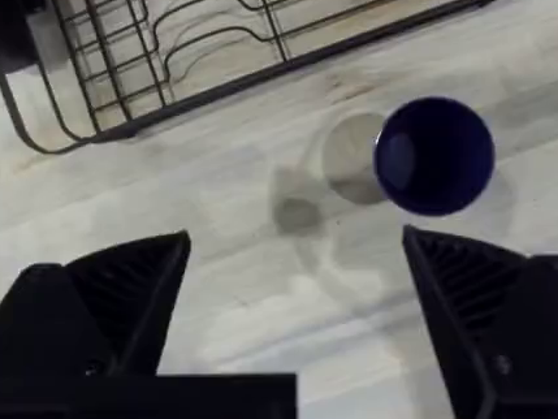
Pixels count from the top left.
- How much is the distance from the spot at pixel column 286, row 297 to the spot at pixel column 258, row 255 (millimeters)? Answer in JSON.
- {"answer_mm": 44}
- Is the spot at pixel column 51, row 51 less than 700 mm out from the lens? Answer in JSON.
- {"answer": true}
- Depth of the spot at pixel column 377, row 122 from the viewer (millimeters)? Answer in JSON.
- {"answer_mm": 399}
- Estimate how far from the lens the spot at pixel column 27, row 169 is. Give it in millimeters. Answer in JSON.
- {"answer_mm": 442}
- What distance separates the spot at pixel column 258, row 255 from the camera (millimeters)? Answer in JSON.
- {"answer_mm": 420}
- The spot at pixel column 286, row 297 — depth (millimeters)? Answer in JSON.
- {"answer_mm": 420}
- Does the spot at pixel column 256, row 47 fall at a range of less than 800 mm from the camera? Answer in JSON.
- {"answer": true}
